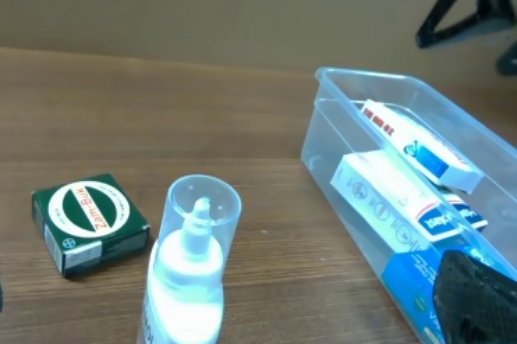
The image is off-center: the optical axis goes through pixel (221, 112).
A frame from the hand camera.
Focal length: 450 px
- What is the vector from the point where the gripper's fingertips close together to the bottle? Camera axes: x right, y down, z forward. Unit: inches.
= (-0.5, 1.7, 3.3)
